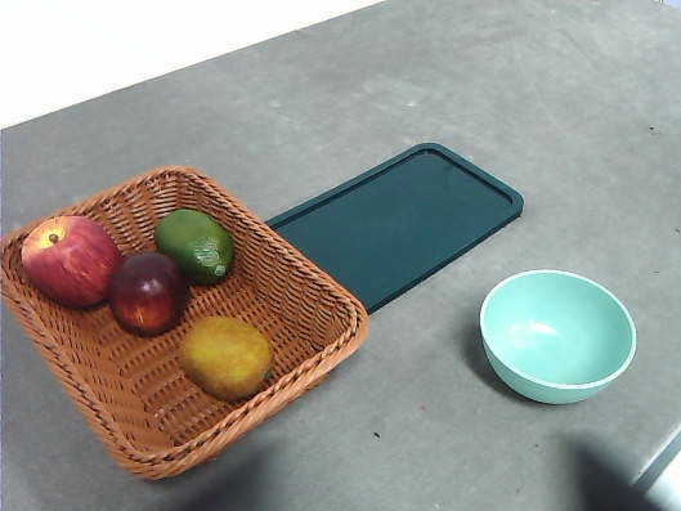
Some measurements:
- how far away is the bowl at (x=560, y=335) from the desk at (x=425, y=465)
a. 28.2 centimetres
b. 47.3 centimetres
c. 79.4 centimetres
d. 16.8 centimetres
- d
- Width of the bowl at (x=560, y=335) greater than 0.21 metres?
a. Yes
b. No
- b
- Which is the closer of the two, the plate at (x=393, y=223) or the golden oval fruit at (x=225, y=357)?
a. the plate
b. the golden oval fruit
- b
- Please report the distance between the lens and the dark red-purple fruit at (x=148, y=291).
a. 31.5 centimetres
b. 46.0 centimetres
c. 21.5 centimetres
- b
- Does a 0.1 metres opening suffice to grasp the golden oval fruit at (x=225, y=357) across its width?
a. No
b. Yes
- b
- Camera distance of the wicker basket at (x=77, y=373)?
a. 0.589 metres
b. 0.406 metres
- b
